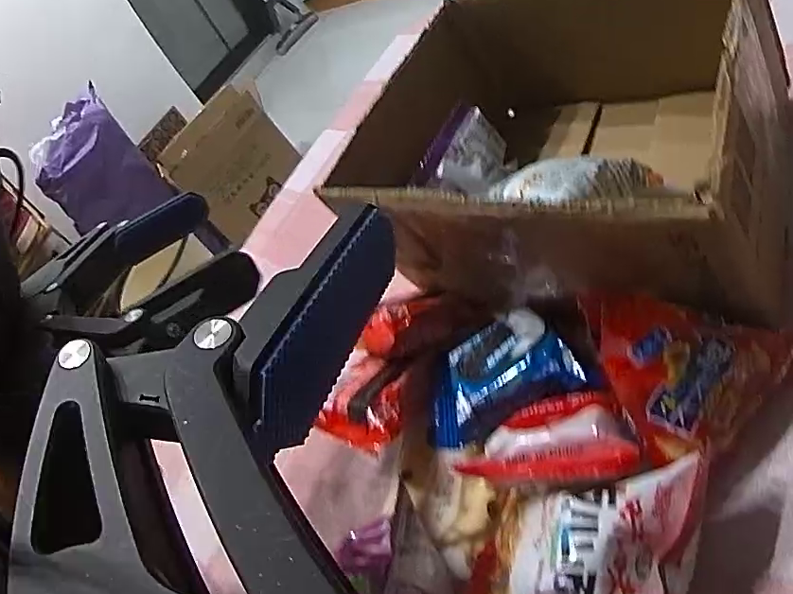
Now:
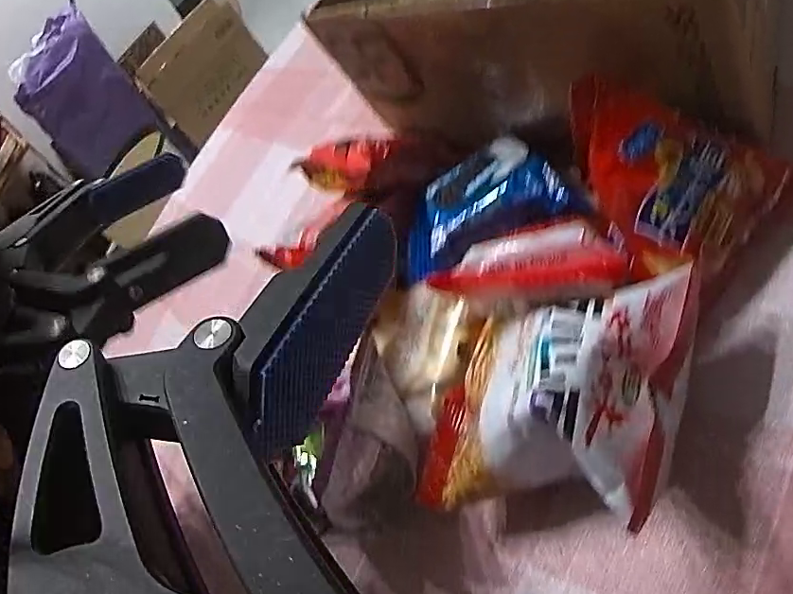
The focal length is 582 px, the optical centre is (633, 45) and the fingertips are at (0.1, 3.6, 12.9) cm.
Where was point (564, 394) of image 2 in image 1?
[583, 577]
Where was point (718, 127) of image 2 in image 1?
[724, 317]
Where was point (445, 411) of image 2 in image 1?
[478, 565]
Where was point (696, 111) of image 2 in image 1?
[701, 305]
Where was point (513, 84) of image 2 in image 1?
[526, 266]
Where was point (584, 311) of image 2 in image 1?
[599, 502]
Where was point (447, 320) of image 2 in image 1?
[475, 482]
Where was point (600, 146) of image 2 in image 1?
[610, 346]
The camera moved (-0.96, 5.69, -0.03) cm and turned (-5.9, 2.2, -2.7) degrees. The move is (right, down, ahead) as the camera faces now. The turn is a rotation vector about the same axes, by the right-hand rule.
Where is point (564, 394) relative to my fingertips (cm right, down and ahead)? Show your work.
In image 1: (583, 577)
Lens distortion: too large to triangulate
Estimated depth ≈ 14.5 cm
Right of the camera ≈ -2.0 cm
Down from the camera ≈ 10.1 cm
Offset = (right, down, depth) − fingertips = (-2.0, 10.1, 14.5) − (0.1, 3.6, 12.9) = (-2.1, 6.5, 1.6) cm
If I closed now, would that point be between the fingertips? no
